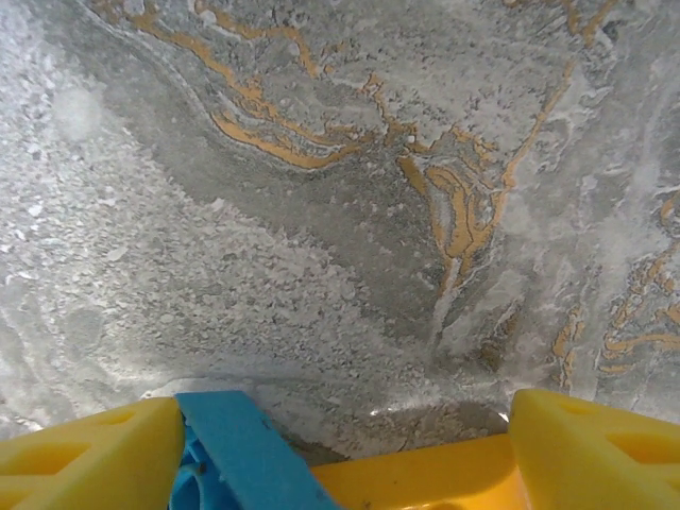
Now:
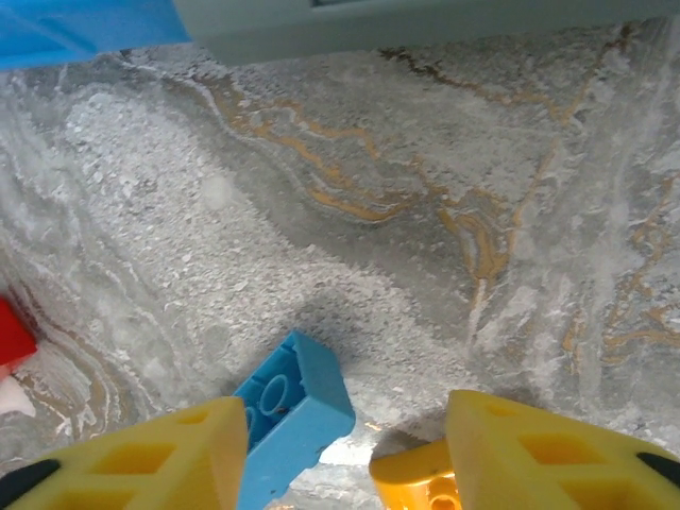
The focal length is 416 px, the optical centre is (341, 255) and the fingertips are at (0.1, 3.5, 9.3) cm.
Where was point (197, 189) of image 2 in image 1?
[46, 107]
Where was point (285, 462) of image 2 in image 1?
out of view
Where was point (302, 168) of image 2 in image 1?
[205, 84]
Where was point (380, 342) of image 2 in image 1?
[313, 338]
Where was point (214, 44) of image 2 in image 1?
out of view
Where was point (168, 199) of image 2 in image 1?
[2, 120]
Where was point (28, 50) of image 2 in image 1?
out of view
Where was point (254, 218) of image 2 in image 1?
[135, 156]
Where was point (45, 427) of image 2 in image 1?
out of view
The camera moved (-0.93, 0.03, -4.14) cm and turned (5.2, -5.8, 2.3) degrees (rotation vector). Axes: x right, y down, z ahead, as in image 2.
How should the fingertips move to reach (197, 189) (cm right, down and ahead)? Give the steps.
Match in image 1: (46, 107)
Lens distortion: small
Corrected for the turn = (46, 107) rotated by (-5.2, 5.8, -2.3) degrees = (107, 166)
Parallax in x = 107 - 197 = -90 px
Pixels from centre = 107 - 341 = -234 px
Depth = (focal length * move right - pixels from centre * move ahead) / parallax = (416 * (-0.93) - (-234) * (-4.14)) / (-90) = (-386.88 - 968.76) / (-90) = -1355.64 / (-90) = 15.1 cm
Right of the camera = (x - centre x) * depth / focal length = (197 - 341) * 15.1 / 416 = -5.2 cm
Down from the camera = (y - centre y) * depth / focal length = (189 - 255) * 15.1 / 416 = -2.4 cm
Offset = (right, down, depth) - fingertips = (-5.2, -2.4, 15.1) - (0.1, 3.5, 9.3) = (-5.3, -5.9, 5.8) cm
Between the fingers? no
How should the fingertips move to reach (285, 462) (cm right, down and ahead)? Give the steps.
Match in image 1: out of view, so can't triangulate
Depth: about 12.2 cm
Right of the camera = (x - centre x) * depth / focal length = (285 - 341) * 12.2 / 416 = -1.6 cm
Down from the camera = (y - centre y) * depth / focal length = (462 - 255) * 12.2 / 416 = 6.1 cm
Offset = (right, down, depth) - fingertips = (-1.6, 6.1, 12.2) - (0.1, 3.5, 9.3) = (-1.7, 2.6, 2.9) cm
Between the fingers? no
